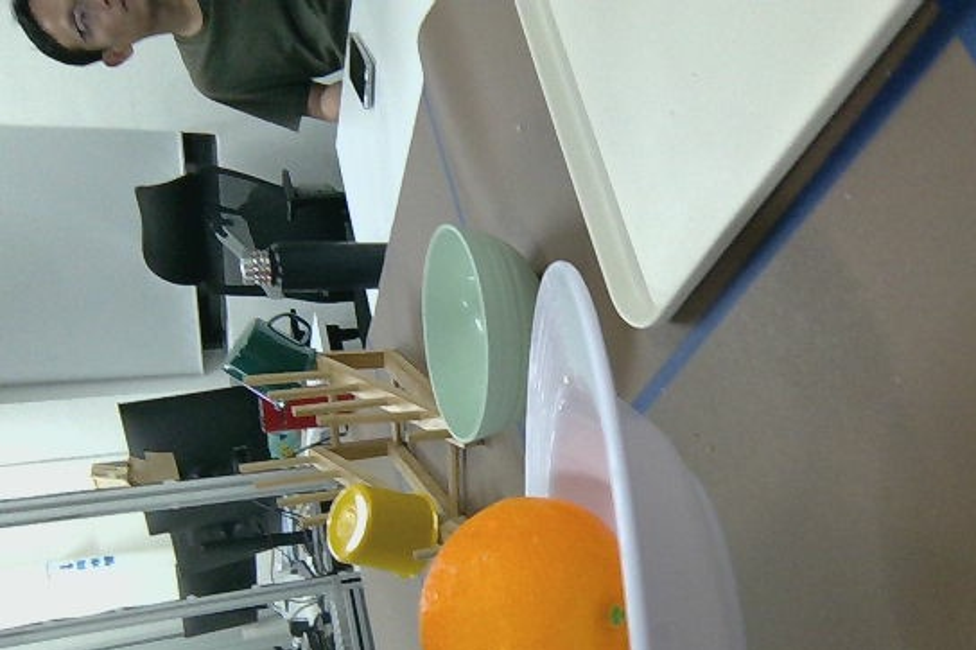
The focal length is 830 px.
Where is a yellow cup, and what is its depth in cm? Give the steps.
Position in the image: (377, 525)
Edge pixels: (375, 566), (390, 489)
Size in pixels = sqrt((390 - 375)^2 + (566 - 489)^2) = 78 px
Physical size ≈ 7.0 cm
Depth = focal length * physical size / size in pixels = 830 * 7.0 / 78 = 74.5 cm
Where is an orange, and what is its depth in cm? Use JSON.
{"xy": [524, 641], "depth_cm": 19.7}
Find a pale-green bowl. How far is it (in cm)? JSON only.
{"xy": [479, 286], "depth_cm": 52.8}
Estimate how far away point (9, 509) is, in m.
1.169
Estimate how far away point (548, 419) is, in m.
0.258
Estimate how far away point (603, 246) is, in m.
0.461
